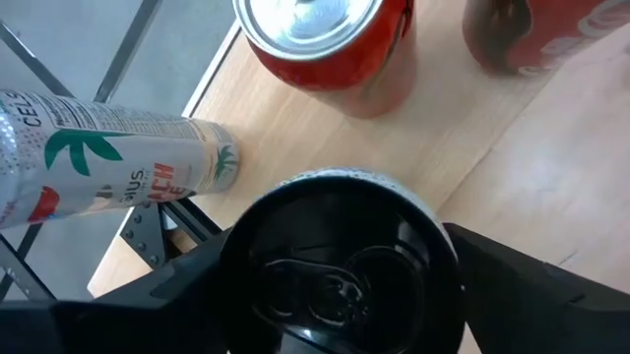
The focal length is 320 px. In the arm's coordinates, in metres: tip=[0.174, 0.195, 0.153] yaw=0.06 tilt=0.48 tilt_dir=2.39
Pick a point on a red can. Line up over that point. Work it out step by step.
Red can: at (524, 33)
Going straight down, the gripper lands at: (347, 235)
Error right in the image ≈ 0.063 m
Error up in the image ≈ 0.077 m
Image right, in the arm's axes = (cos(yaw), sin(yaw)) = (cos(0.06), sin(0.06)) = (0.998, 0.060)
Image up, in the arm's axes = (-sin(yaw), cos(yaw)) = (-0.060, 0.998)
Move = error right × image right + error up × image up = 0.063 × (0.998, 0.060) + 0.077 × (-0.060, 0.998) = (0.058, 0.081) m
New position = tip + move = (0.174, 0.195) + (0.058, 0.081) = (0.232, 0.276) m
Distance to move = √(0.058² + 0.081²) = 0.100 m
Lined up already (within 0.02 m)? 0.100 ≥ 0.02, so no
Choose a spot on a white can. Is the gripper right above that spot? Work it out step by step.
White can: at (96, 156)
Going straight down, the gripper lands at: (347, 235)
Error right in the image ≈ -0.107 m
Error up in the image ≈ 0.029 m
Image right, in the arm's axes = (cos(yaw), sin(yaw)) = (cos(0.06), sin(0.06)) = (0.998, 0.060)
Image up, in the arm's axes = (-sin(yaw), cos(yaw)) = (-0.060, 0.998)
Move = error right × image right + error up × image up = -0.107 × (0.998, 0.060) + 0.029 × (-0.060, 0.998) = (-0.109, 0.023) m
New position = tip + move = (0.174, 0.195) + (-0.109, 0.023) = (0.065, 0.218) m
Distance to move = √((-0.109)² + 0.023²) = 0.111 m
Lined up (within 0.02 m)? 0.111 ≥ 0.02, so no
